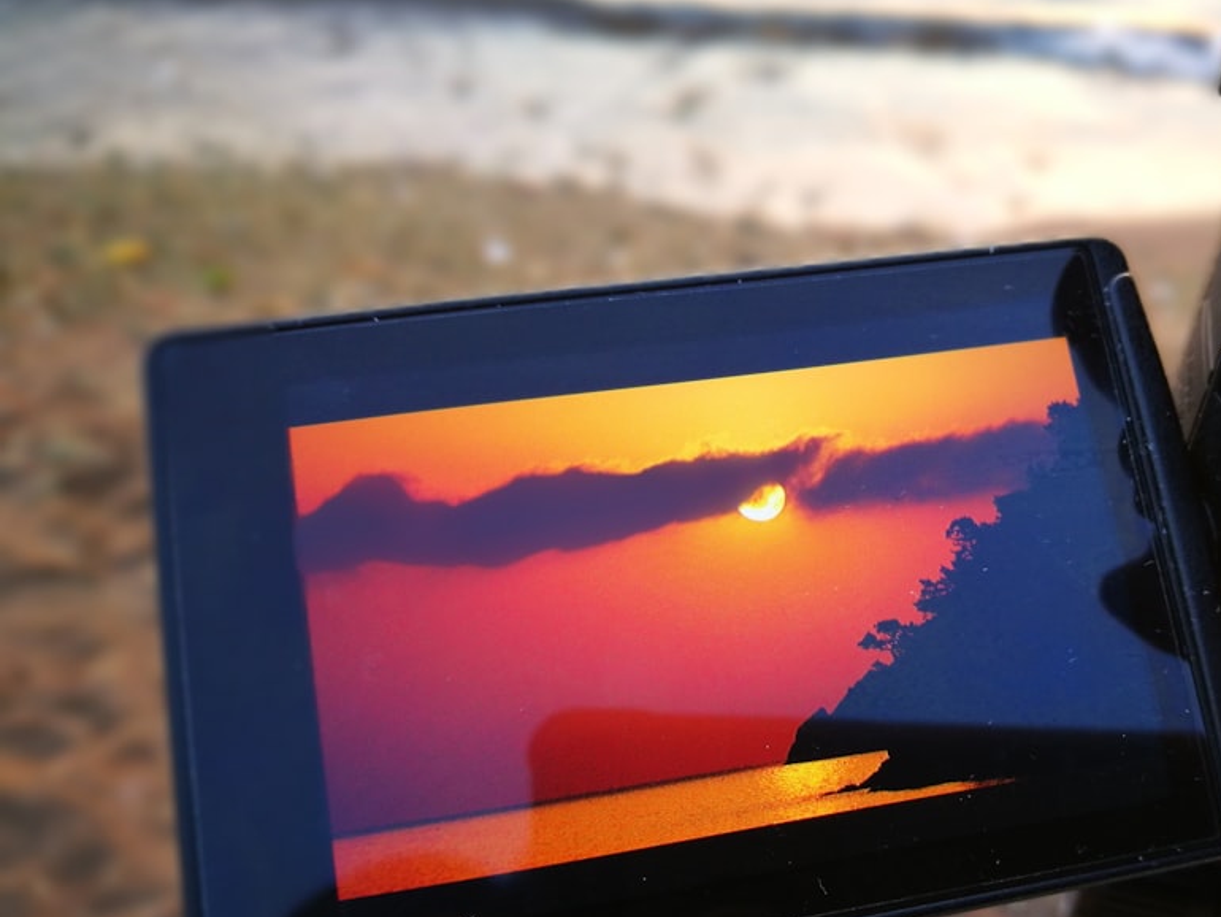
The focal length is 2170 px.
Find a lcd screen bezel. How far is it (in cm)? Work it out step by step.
Position in the image: (639, 893)
Edges: (179, 719), (1202, 544)
Apparent span = sqrt((1202 - 179)^2 + (719 - 544)^2) = 1038 px
Actual span: about 7.6 cm
Distance from the camera = focal length * actual span / apparent span = 2170 * 7.6 / 1038 = 15.9 cm
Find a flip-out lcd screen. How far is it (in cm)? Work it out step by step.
Position in the image: (674, 627)
Edges: (175, 698), (1198, 548)
Apparent span = sqrt((1198 - 175)^2 + (698 - 548)^2) = 1034 px
Actual span: about 7.6 cm
Distance from the camera = focal length * actual span / apparent span = 2170 * 7.6 / 1034 = 15.9 cm
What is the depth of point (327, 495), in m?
0.160
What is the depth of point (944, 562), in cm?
16.3
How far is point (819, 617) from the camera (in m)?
0.162
